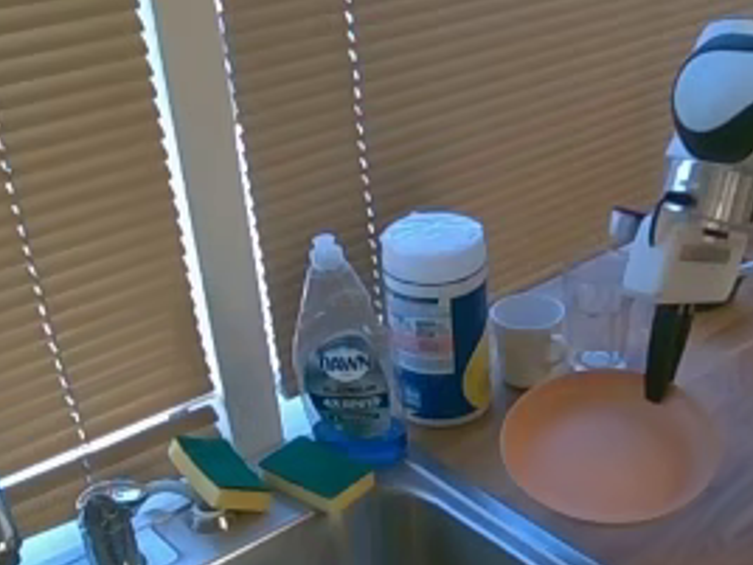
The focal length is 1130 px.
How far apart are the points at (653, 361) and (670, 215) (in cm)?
15.2
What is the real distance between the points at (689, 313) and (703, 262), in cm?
5.2
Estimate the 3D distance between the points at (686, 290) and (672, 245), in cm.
6.9
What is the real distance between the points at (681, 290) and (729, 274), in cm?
11.6
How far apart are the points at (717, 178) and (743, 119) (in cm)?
13.8
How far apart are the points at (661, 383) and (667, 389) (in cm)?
1.0
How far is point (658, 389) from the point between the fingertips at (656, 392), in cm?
1.1
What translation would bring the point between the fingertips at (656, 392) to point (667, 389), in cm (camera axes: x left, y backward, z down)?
-1.0, 0.8, -0.3
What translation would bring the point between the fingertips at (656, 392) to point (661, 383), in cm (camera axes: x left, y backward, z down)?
-0.4, 1.4, -0.8
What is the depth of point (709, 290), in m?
1.065
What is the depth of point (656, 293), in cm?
95.9
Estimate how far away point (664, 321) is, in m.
1.038
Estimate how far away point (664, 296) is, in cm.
97.5
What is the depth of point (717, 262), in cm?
106.5
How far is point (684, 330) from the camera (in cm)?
105.6
